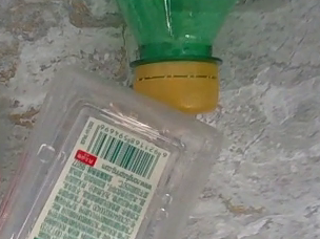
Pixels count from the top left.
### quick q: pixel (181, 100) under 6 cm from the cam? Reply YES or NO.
NO

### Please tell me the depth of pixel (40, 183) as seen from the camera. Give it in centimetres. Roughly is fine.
12 cm or so.

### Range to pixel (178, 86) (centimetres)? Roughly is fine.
Around 14 cm.

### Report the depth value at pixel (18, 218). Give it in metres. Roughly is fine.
0.12 m, roughly.

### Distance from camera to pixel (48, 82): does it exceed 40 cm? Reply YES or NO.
NO

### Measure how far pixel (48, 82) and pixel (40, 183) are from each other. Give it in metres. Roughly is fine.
They're about 0.07 m apart.

